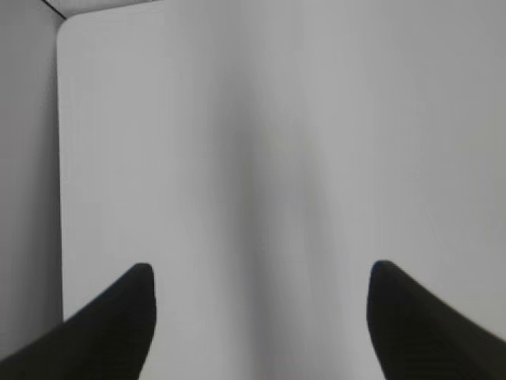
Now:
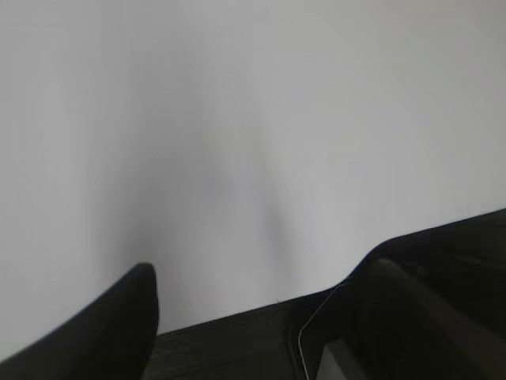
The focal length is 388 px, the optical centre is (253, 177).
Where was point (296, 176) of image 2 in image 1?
out of view
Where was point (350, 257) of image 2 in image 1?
out of view
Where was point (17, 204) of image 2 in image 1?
out of view
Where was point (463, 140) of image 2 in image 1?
out of view
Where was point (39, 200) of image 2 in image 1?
out of view
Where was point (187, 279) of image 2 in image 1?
out of view
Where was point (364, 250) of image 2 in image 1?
out of view
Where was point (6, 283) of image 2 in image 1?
out of view
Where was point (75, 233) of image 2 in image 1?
out of view
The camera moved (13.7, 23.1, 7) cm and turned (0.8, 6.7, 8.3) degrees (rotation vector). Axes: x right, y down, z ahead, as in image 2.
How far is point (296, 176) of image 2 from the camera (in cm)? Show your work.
Match in image 1: out of view, so can't triangulate
Estimated depth ≈ 29.8 cm
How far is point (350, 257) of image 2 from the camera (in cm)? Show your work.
Match in image 1: out of view, so can't triangulate
Estimated depth ≈ 28.8 cm
